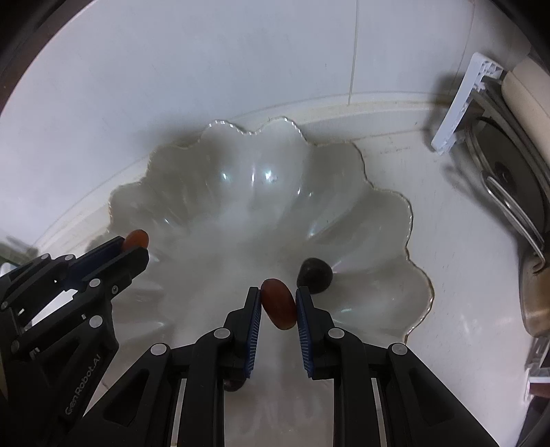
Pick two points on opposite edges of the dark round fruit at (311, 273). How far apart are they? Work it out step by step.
Real span ≈ 2.7 cm
Endpoints: (300, 268), (330, 283)
Apparent span = √((330 − 300)² + (283 − 268)²) = 34 px
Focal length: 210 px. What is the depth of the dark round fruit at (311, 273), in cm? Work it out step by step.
Depth = focal length × real span / apparent span = 210 × 2.7 / 34 = 16.7 cm
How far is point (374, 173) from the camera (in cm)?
21.8
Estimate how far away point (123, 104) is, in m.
0.12
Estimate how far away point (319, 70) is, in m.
0.15
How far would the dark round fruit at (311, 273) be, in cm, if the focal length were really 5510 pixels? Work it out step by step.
Depth = focal length × real span / apparent span = 5510 × 2.7 / 34 = 437.6 cm
